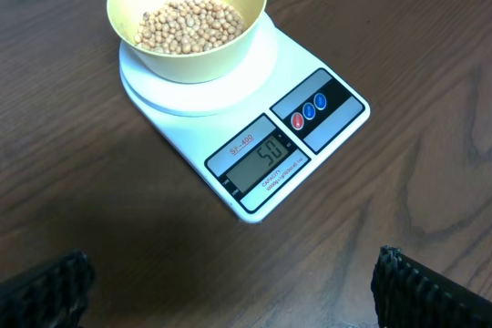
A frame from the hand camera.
How far forward is the pale yellow-green round bowl seen at <189, 66>, measured from the fingertips along where the gripper points? A rough figure will do. -> around 0.15m
Align with the white rectangular digital scale seen at <329, 113>: left or right? -> right
What is the remaining forward travel for the fingers to reach the white rectangular digital scale seen at <329, 113>? A rough figure will do. -> around 0.17m
Where does the pale yellow-green round bowl seen at <189, 66> sit, left or right, with respect to the gripper? -> left
